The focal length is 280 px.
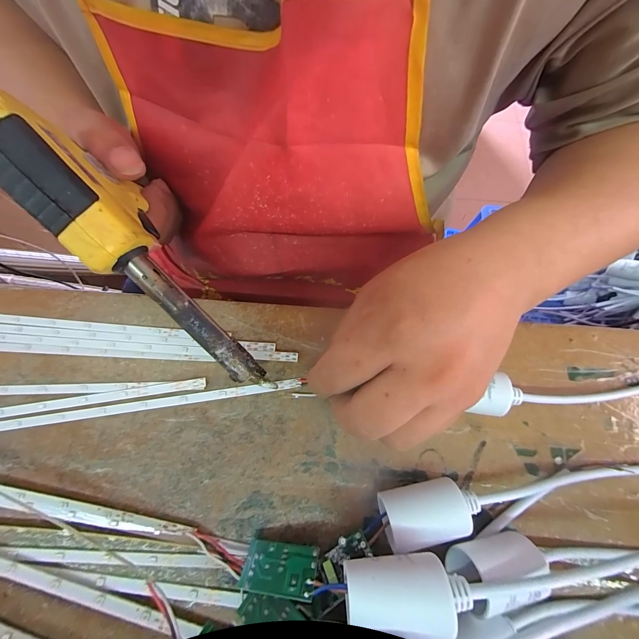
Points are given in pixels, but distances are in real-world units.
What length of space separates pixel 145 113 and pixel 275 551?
0.968ft

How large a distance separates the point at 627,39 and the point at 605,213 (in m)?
0.09

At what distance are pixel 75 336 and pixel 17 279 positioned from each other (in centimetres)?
61.6

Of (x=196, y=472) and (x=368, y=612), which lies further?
(x=196, y=472)

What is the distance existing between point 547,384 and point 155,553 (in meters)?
0.27

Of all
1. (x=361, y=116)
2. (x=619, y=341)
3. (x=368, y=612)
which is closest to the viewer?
(x=368, y=612)

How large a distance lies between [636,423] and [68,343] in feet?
1.29

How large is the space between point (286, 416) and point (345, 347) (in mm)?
79

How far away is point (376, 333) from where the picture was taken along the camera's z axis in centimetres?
12.3

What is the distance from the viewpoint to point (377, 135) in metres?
0.17

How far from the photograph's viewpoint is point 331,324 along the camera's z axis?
206 millimetres

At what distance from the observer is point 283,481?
0.567 feet

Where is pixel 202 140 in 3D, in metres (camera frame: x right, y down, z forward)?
(-0.085, -0.130, 0.204)

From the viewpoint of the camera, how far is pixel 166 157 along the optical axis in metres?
0.22

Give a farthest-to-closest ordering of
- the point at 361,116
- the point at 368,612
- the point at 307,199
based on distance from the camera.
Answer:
the point at 307,199, the point at 361,116, the point at 368,612

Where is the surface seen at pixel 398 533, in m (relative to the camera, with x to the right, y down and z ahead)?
(0.040, 0.108, 0.143)

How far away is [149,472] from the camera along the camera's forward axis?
17.2 cm

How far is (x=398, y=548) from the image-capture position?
0.14m

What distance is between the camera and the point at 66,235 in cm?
12.5

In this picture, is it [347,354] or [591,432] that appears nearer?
[347,354]

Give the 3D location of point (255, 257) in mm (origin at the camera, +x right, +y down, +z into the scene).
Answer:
(-52, -50, 227)

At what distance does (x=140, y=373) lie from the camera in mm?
191
